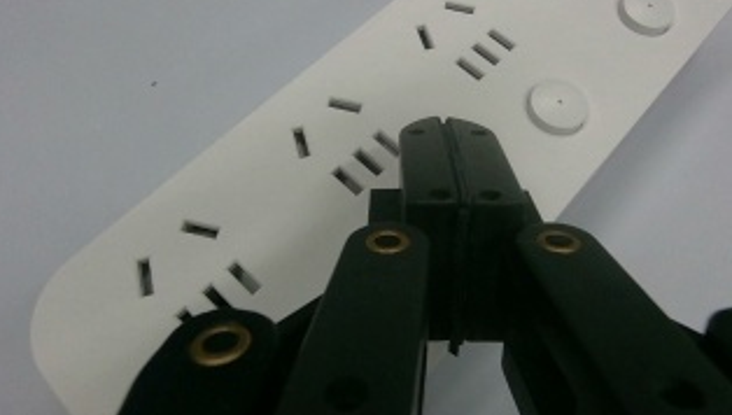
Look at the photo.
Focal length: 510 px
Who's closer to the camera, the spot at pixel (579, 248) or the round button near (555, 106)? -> the spot at pixel (579, 248)
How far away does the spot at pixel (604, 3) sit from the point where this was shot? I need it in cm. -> around 13.0 centimetres
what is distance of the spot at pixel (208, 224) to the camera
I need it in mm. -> around 108 millimetres
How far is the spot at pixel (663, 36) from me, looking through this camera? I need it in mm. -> around 126 millimetres
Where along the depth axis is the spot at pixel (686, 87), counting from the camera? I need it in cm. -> around 15.7 centimetres
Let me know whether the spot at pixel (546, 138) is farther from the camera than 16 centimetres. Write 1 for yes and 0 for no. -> 0
